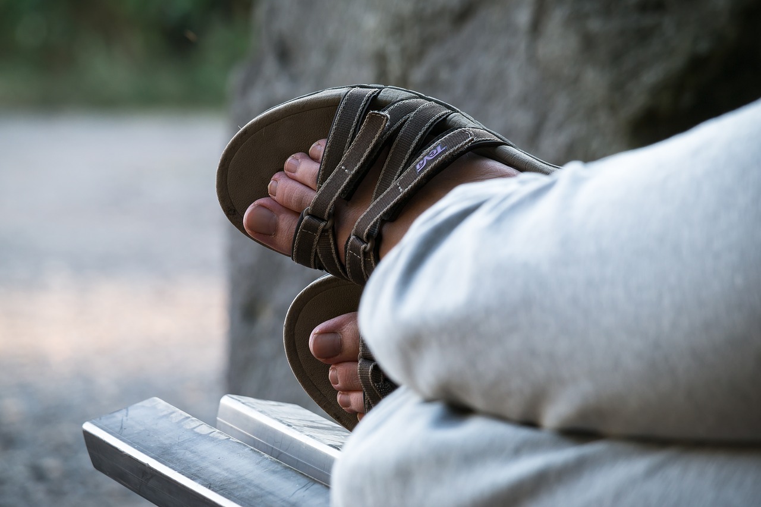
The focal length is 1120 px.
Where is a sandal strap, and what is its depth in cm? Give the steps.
Pixel: (345, 179)
Edges: (304, 264), (398, 101)
Size in the image = √((398 − 304)² + (264 − 101)²) = 188 px
Actual size ≈ 10.3 cm
Depth = focal length × actual size / size in the image = 1120 × 10.3 / 188 = 61.4 cm
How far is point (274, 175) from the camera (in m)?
0.664
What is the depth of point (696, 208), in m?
0.404
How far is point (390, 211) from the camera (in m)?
0.568
